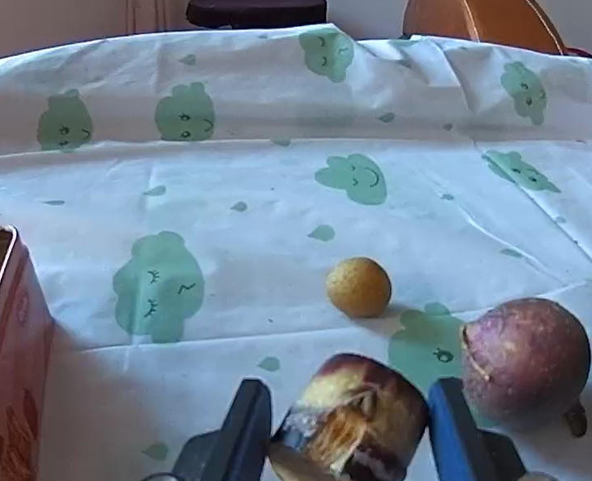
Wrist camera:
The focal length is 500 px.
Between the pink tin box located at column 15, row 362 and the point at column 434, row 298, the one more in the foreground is the pink tin box located at column 15, row 362.
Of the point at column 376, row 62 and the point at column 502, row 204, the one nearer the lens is the point at column 502, row 204.
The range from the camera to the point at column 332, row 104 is 36.4 centimetres.
